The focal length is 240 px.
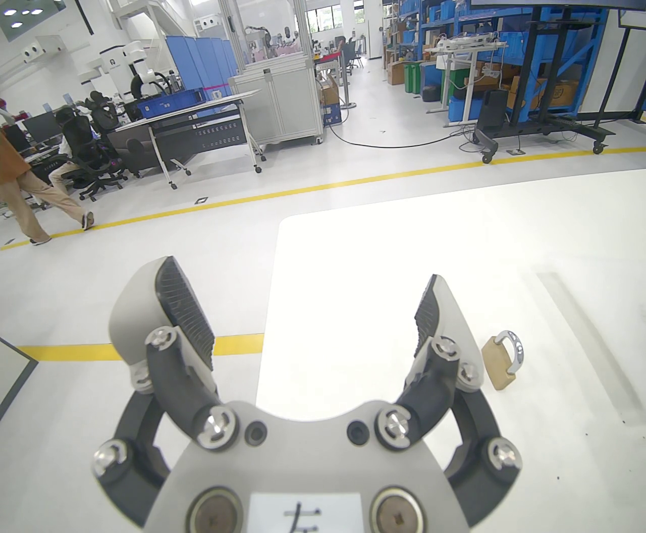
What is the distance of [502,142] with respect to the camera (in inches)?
83.54

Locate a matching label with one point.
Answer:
[305,515]

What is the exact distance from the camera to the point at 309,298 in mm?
366

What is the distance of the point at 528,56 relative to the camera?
1.645 metres

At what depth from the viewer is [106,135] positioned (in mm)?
3000

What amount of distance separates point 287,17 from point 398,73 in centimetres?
348.5

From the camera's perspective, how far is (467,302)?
31.4 centimetres

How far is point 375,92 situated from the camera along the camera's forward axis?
4.548 meters

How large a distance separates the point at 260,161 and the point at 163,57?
16.901 feet

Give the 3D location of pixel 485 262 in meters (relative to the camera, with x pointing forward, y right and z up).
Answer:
(0.354, 0.257, 0.006)

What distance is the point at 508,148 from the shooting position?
6.634ft

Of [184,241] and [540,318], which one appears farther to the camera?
[184,241]

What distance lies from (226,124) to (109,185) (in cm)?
230.4

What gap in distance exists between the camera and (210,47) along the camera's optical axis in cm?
561.1

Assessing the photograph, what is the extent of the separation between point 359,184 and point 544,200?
1.737 meters

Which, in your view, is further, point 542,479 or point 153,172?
point 153,172

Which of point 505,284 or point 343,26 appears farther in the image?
point 343,26

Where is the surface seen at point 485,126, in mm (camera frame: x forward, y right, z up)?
(1979, 1474, 1201)
